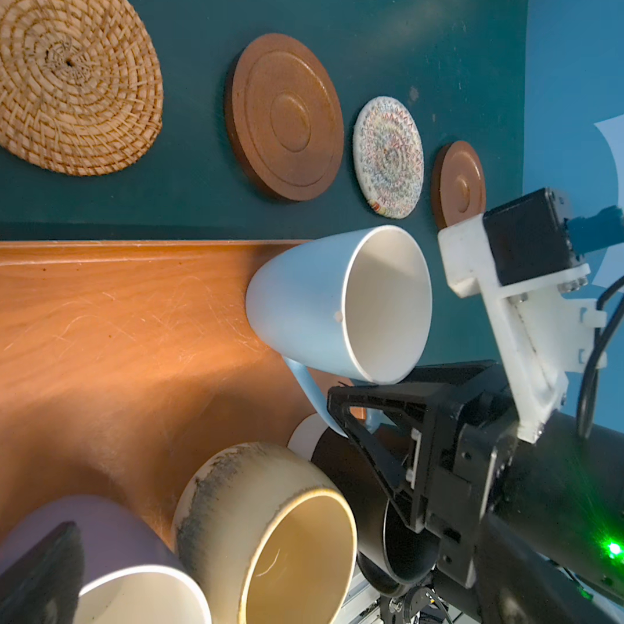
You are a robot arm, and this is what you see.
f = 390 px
Looking at the image, is the light blue cup at x=335, y=301 situated on the gripper's left or right?
Answer: right
To have my jaws aim straight at the brown coaster at x=284, y=116, which way in my camera view: up or down?
Answer: up
What move in the gripper's own frame would carry the fingertips to the rattan coaster at x=46, y=54 (cm)?
Answer: left 11.2 centimeters, up 10.7 centimeters and forward 16.8 centimeters
Sideways distance, fingertips to the woven coaster at x=389, y=156 (cm)?
Answer: right 11.2 centimeters
whats the distance gripper tips -> the tray at x=64, y=350
Answer in cm.
Answer: 16.2 centimeters
Find the left/right offset of the brown coaster at x=284, y=116 relative to the tips of the gripper. Answer in cm.
Answer: right 1.0 centimeters
Vertical misalignment, gripper frame, to the woven coaster at x=389, y=156: how much and which way (cm)?
Answer: up 4.3 centimeters
Tell me the distance between the camera and the woven coaster at x=389, y=156. Answer in cm.
Answer: 36.8 centimeters
